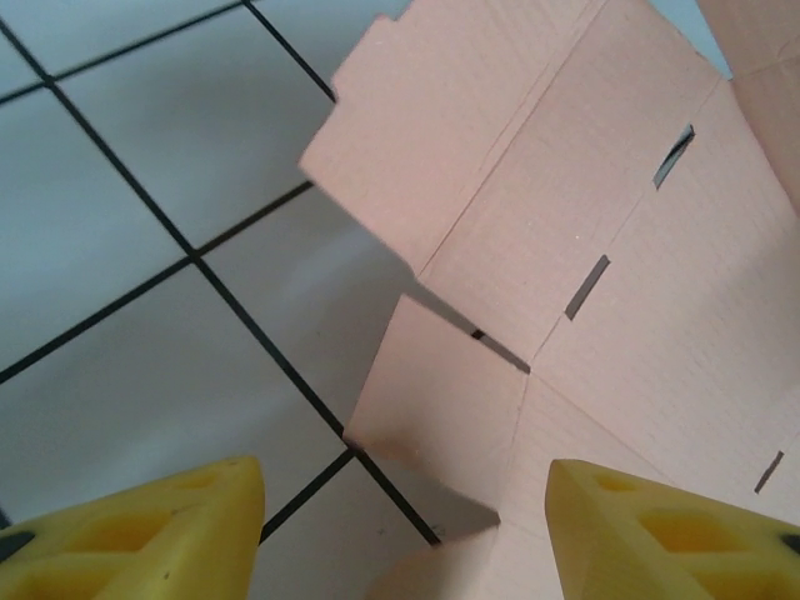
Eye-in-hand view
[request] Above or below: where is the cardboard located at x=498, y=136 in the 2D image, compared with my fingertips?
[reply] above
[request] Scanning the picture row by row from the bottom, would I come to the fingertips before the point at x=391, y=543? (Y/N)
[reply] N
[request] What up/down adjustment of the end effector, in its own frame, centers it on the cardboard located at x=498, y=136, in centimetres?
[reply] 5.5 up
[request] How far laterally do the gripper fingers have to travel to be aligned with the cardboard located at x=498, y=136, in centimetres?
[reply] 2.2 right
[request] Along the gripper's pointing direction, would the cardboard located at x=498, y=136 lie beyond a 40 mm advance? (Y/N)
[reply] Y
